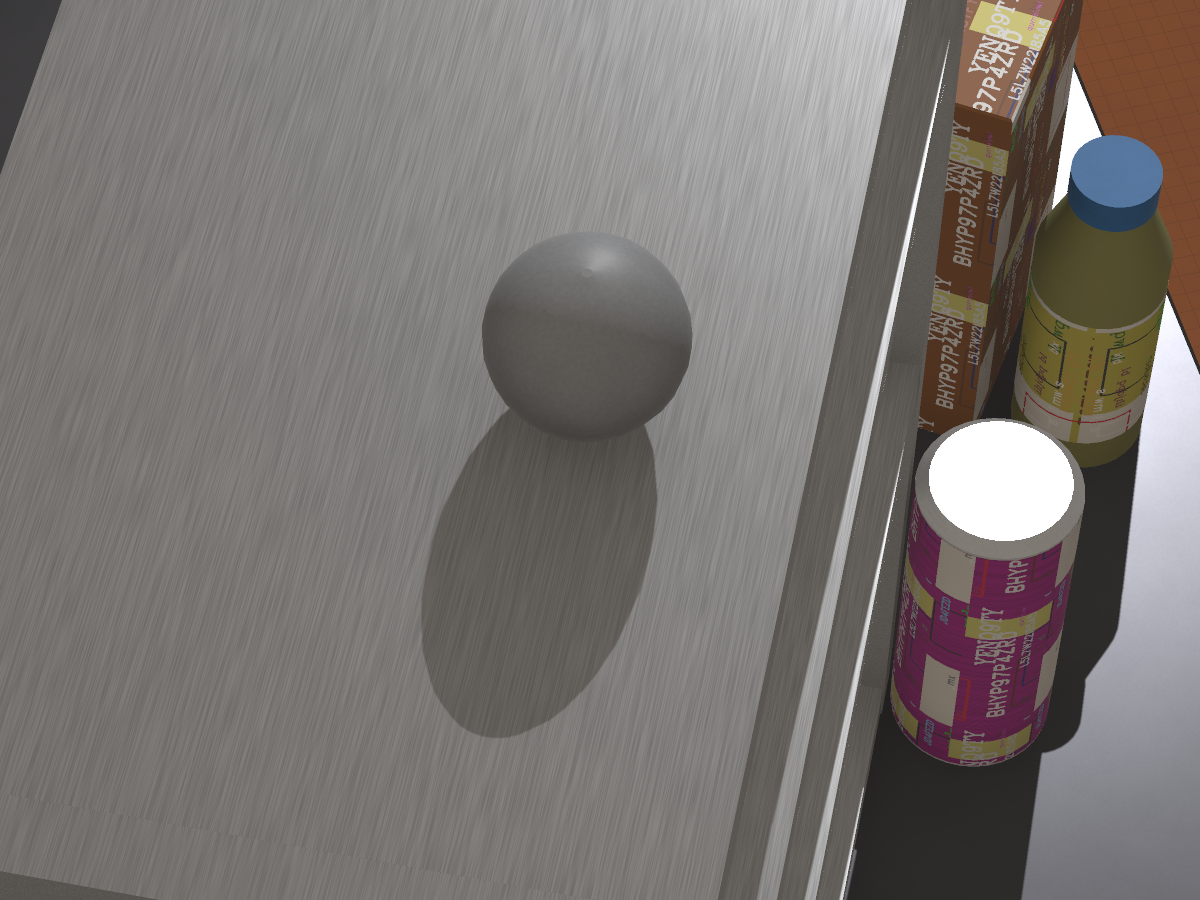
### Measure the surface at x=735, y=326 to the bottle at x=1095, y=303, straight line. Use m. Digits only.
0.61

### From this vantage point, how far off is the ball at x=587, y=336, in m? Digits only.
0.80

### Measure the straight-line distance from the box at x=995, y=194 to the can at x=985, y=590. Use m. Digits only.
0.14

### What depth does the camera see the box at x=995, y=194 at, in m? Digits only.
1.41

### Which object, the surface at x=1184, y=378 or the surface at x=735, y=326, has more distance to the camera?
surface at x=1184, y=378

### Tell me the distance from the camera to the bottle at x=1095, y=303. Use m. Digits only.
1.44

